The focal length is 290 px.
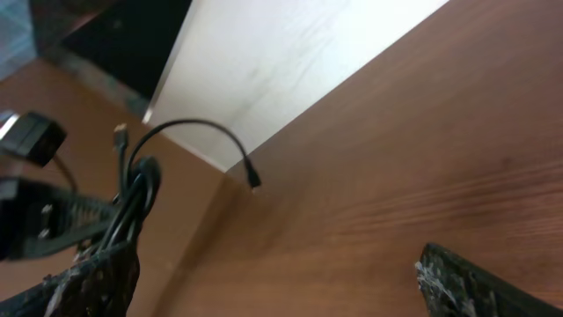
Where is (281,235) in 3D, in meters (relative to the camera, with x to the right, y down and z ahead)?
(0.005, 0.133, 0.486)

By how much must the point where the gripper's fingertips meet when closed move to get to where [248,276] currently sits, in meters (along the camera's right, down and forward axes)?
(-0.054, 0.173, 0.405)

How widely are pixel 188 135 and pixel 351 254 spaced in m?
0.870

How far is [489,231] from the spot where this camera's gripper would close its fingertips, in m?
0.208

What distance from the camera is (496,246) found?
21.0 cm

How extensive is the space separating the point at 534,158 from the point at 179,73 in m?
0.815

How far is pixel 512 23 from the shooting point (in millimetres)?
328

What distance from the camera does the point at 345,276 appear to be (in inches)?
12.40

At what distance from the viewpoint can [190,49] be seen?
2.456ft

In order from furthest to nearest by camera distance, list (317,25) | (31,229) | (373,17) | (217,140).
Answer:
(217,140), (317,25), (373,17), (31,229)

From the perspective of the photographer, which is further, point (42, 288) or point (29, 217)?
point (29, 217)

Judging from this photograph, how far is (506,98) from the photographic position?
0.277m

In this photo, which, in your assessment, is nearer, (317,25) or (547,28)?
(547,28)

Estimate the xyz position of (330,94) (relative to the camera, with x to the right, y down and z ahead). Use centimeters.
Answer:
(12.4, -15.2, 69.5)

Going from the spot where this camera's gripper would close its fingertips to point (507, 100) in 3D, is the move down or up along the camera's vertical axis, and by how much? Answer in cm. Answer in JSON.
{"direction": "up", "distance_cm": 8.9}

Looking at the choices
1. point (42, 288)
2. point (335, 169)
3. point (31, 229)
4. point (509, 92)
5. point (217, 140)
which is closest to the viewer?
point (42, 288)

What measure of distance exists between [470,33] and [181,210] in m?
0.967

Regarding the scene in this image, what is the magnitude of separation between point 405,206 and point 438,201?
0.037m

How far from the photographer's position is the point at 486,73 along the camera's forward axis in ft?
1.038

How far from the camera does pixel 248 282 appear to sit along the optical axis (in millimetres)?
487

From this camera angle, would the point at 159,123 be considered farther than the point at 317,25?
Yes

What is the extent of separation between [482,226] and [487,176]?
48 millimetres

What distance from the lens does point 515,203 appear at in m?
0.216

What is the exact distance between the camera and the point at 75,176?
2.881 feet

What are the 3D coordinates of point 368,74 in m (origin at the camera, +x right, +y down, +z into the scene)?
(0.180, -0.168, 0.578)

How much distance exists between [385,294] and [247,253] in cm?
33.9

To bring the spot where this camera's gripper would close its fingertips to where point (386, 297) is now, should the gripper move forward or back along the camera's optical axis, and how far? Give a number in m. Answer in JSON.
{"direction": "forward", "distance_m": 0.165}
